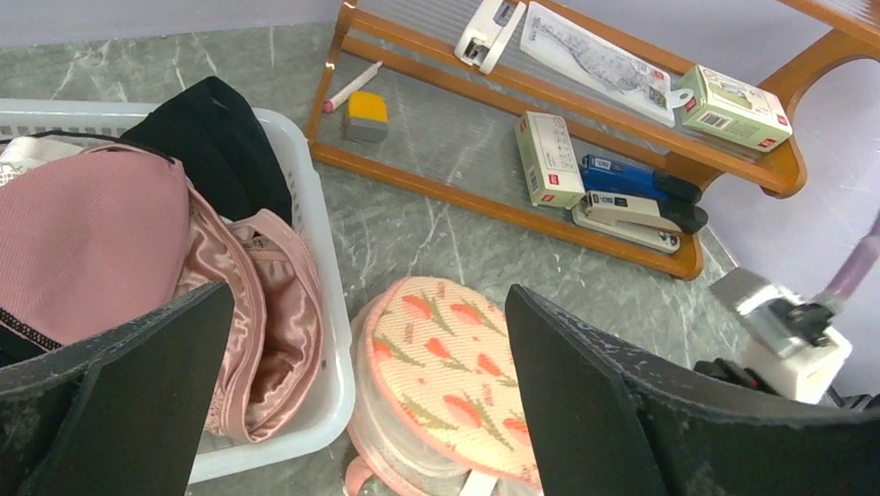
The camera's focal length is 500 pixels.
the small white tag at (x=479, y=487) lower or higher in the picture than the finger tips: lower
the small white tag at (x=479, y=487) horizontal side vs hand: right
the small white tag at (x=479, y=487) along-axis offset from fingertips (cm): 1.8
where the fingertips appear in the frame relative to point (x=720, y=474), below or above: above
